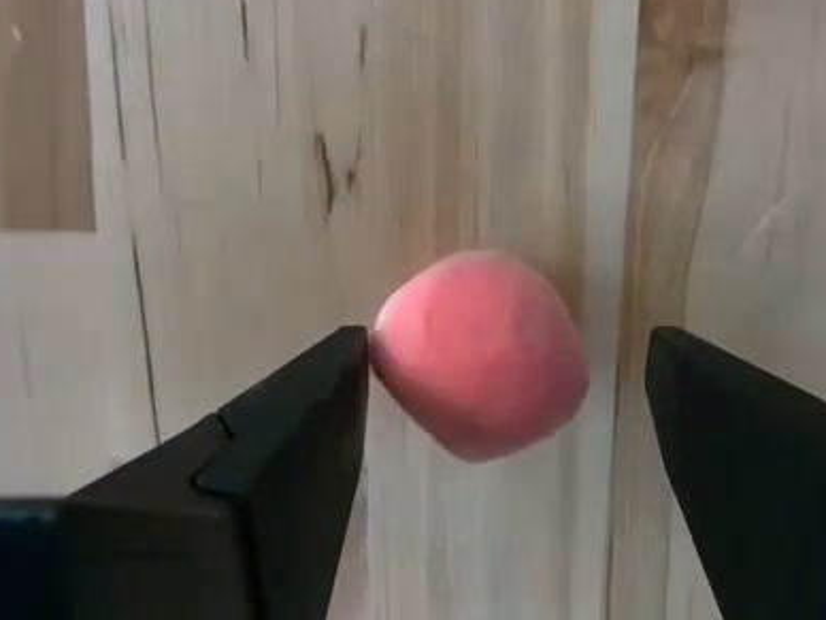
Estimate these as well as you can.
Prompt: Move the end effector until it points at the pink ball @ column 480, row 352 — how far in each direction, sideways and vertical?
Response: Just 0.7 cm to the left and 0.5 cm up.

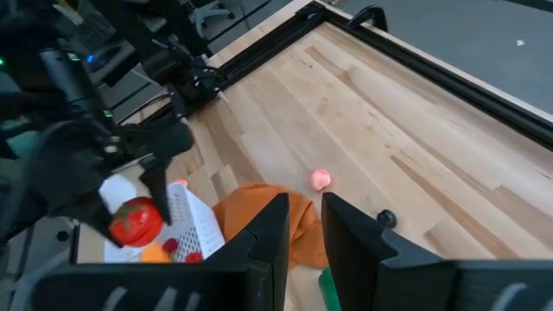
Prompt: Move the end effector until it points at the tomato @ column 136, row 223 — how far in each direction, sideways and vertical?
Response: Just 16.5 cm to the left and 11.6 cm down.

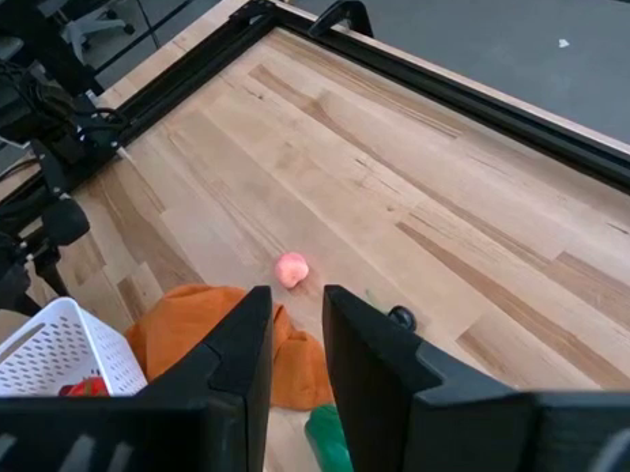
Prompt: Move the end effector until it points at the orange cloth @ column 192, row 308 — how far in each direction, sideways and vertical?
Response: Just 7.4 cm to the left and 16.0 cm down.

